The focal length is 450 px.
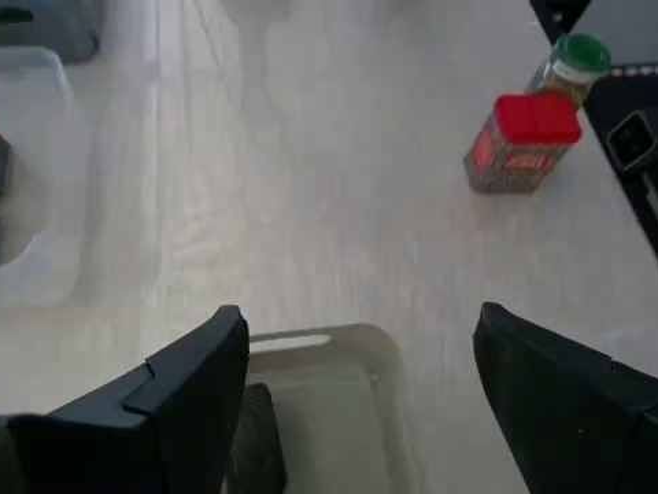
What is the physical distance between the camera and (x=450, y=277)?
0.38m

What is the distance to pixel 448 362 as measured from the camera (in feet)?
1.14

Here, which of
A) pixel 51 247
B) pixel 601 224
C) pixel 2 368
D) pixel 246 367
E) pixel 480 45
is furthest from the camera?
pixel 480 45

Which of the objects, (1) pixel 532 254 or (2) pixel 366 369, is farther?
(1) pixel 532 254

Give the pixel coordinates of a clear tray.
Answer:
[48,180]

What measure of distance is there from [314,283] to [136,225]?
15.9cm

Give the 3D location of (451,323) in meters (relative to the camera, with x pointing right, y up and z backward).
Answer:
(0.099, -0.062, -0.361)

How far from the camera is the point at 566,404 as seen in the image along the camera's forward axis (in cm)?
7.2

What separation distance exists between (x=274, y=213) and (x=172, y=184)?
0.316 feet

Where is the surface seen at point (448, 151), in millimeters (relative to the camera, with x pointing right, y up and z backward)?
(117, 93, -439)

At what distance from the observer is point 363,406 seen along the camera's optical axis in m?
0.32

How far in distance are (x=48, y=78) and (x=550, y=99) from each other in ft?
1.54

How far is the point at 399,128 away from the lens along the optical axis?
1.464 ft

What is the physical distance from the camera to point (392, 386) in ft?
0.99

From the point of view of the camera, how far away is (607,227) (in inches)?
16.40

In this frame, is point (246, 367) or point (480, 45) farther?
point (480, 45)

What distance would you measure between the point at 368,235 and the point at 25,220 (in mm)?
290

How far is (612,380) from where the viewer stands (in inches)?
2.64
